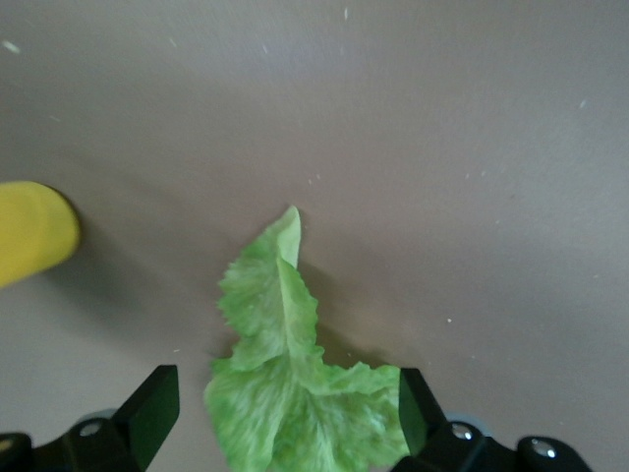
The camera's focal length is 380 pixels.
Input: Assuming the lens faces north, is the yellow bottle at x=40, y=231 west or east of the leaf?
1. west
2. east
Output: 1.
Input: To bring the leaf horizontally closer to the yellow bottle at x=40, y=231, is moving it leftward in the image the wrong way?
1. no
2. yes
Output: 1.
